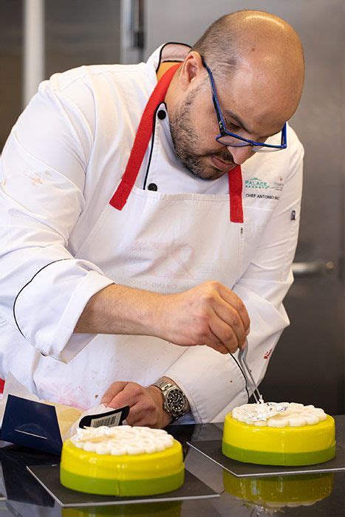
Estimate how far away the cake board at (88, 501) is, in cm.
158.7
